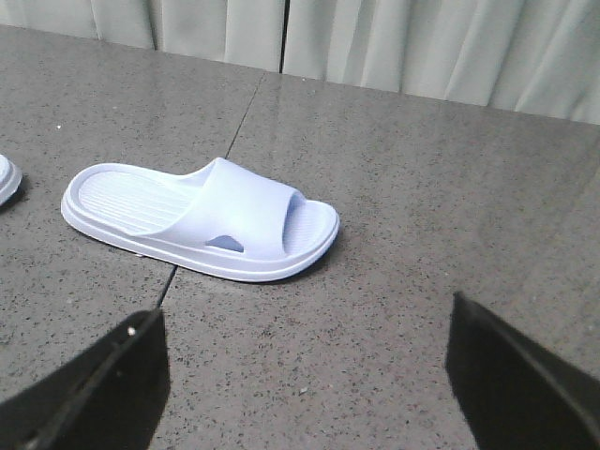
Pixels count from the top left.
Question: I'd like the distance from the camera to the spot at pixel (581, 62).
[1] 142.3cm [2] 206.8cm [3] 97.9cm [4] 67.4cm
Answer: 4

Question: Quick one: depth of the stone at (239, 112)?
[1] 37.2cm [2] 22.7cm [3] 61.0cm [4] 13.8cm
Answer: 3

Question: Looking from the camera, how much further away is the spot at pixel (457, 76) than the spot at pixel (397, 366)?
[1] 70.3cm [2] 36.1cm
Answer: 2

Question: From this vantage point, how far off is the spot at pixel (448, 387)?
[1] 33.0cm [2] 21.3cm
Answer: 1

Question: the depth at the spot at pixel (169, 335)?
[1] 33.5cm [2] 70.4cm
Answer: 1

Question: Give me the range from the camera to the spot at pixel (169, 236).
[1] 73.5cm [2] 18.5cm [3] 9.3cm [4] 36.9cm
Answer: 4

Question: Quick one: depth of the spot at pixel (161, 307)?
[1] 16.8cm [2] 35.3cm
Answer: 2

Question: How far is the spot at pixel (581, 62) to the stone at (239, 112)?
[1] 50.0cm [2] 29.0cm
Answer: 1

